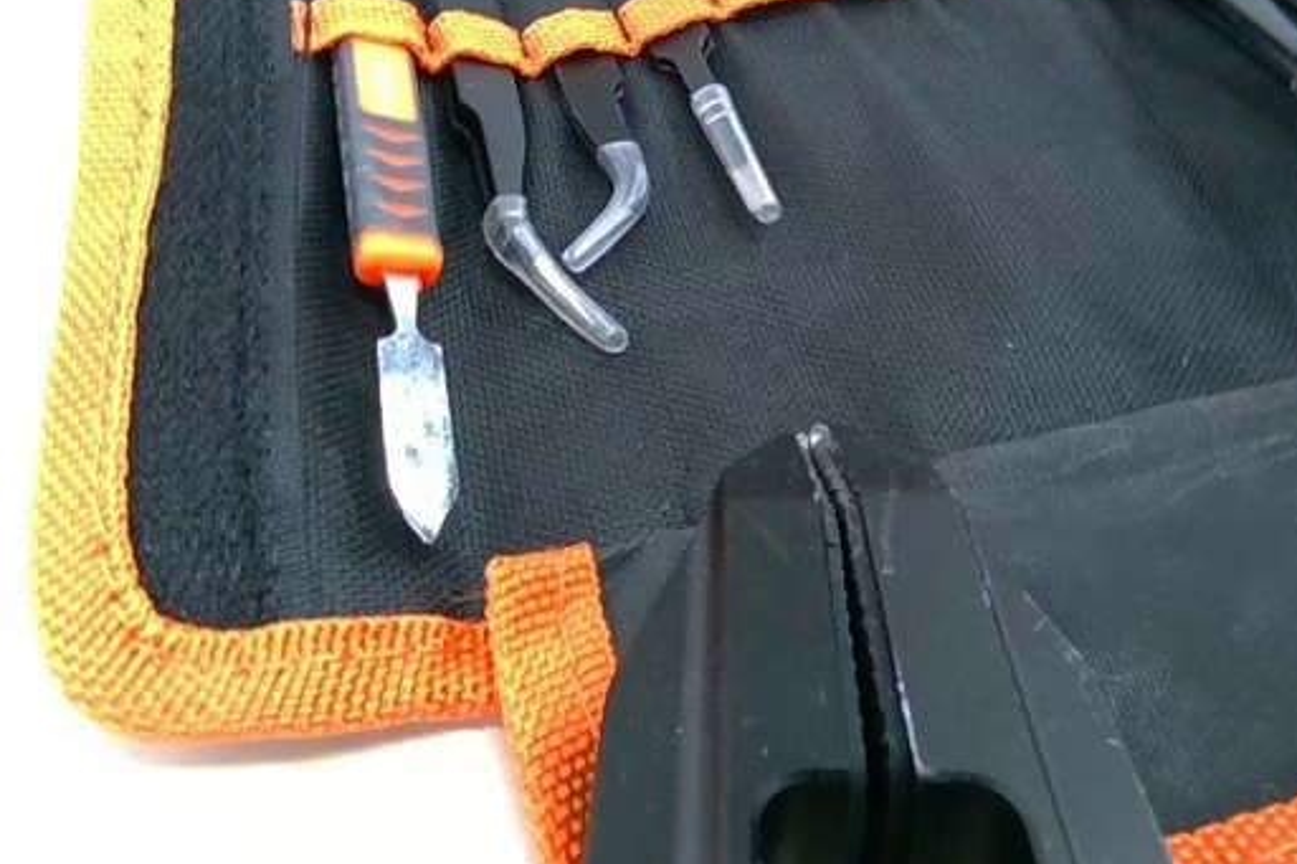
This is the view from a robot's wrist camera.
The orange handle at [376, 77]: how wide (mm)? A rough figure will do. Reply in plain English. 10 millimeters, roughly.
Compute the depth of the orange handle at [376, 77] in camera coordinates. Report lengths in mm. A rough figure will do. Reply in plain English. The depth is 136 millimeters.
